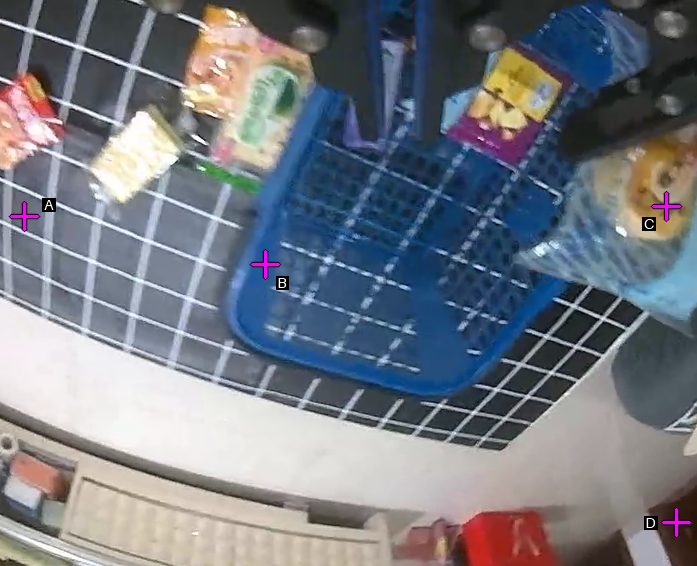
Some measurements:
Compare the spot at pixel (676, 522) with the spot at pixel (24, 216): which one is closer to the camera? the spot at pixel (24, 216)
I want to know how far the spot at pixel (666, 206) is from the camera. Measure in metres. 0.120 meters
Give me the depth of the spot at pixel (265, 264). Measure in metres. 0.312 meters
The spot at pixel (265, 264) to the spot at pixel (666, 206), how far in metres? 0.248 meters
